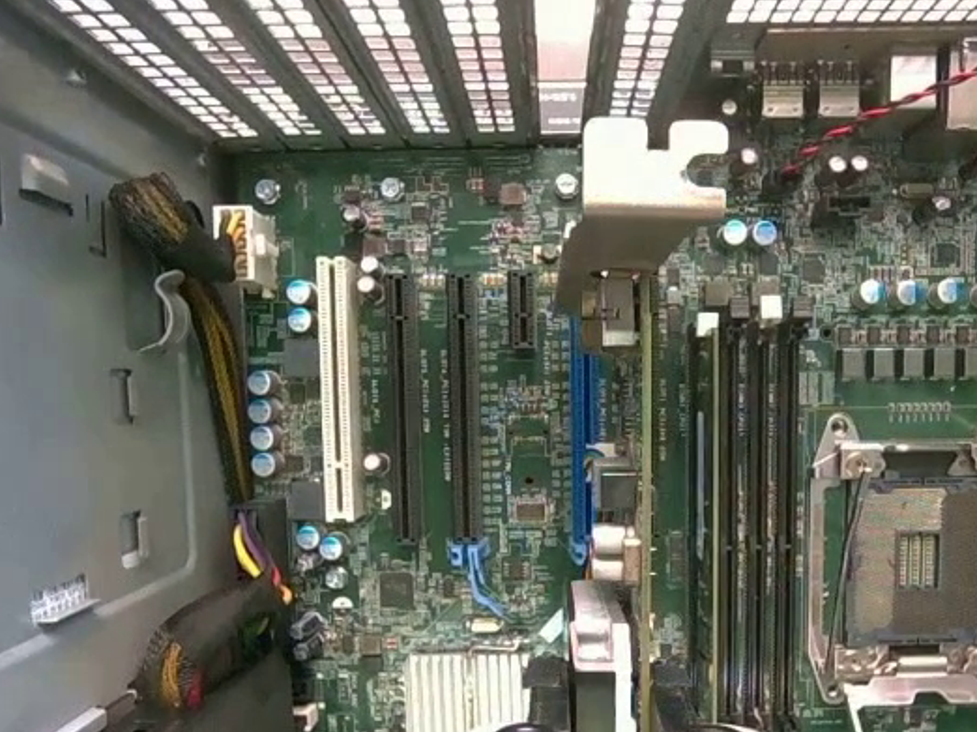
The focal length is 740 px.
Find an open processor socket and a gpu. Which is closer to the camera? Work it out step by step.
Open processor socket: at (914, 560), depth ≈ 25.7 cm
Gpu: at (603, 654), depth ≈ 13.9 cm
Depths: 13.9 < 25.7
Closer to the camera: gpu
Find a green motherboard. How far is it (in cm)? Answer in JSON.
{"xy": [495, 429], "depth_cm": 25.3}
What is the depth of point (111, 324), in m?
0.19
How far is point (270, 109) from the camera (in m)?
0.21
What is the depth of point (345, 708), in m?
0.26
